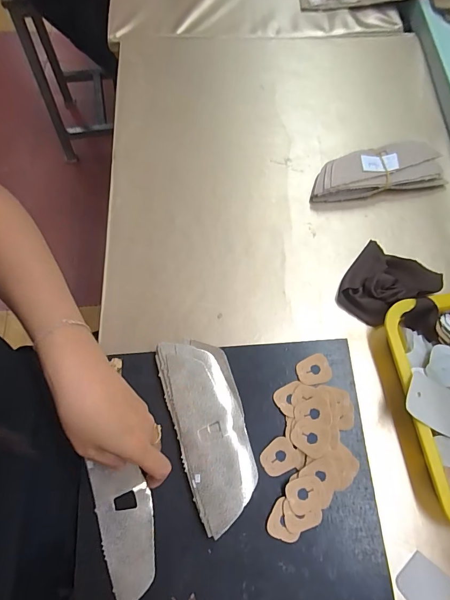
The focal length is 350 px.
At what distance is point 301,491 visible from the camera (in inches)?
13.41

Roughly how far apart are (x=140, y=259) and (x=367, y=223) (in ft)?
1.057

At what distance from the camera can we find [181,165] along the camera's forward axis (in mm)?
559

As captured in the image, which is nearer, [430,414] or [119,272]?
[430,414]

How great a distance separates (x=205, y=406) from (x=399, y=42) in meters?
0.695

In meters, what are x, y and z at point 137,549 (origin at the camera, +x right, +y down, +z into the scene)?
(-0.085, 0.244, 0.331)

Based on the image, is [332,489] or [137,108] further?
[137,108]

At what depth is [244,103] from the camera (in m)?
0.599

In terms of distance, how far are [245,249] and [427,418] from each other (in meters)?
0.301

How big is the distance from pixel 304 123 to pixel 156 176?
24.4cm

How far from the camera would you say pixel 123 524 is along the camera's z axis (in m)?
0.340

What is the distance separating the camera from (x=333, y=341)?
1.349 feet

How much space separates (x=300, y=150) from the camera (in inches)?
21.59

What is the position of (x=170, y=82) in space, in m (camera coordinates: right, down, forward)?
(-0.087, -0.358, 0.629)

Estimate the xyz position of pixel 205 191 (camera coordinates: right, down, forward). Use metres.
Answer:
(-0.026, -0.155, 0.533)

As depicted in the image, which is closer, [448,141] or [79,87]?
[448,141]

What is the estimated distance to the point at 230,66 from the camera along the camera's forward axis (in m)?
0.633

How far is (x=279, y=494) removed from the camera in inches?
13.63

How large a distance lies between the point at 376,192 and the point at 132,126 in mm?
383

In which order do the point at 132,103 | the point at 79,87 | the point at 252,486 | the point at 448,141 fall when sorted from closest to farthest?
the point at 252,486
the point at 448,141
the point at 132,103
the point at 79,87

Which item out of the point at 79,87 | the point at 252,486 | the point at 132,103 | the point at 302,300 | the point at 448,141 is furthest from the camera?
the point at 79,87

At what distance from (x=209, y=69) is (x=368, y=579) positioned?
2.463 ft

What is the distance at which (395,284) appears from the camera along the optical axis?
0.440 meters
